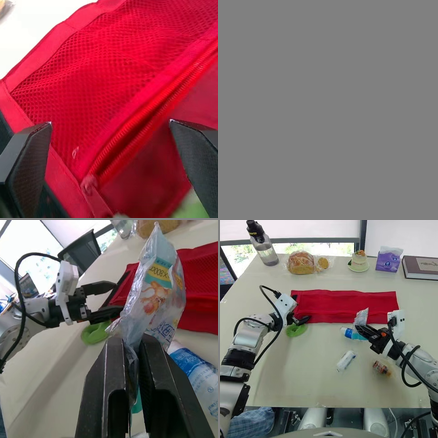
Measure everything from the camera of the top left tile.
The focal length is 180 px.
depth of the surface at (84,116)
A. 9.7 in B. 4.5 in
B
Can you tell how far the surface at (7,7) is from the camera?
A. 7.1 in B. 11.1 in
B
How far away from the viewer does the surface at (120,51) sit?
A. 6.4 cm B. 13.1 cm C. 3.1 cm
B
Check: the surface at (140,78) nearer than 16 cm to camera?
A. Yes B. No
A
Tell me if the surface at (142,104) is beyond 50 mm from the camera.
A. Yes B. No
A
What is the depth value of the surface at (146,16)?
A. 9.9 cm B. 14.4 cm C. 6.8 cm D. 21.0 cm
B
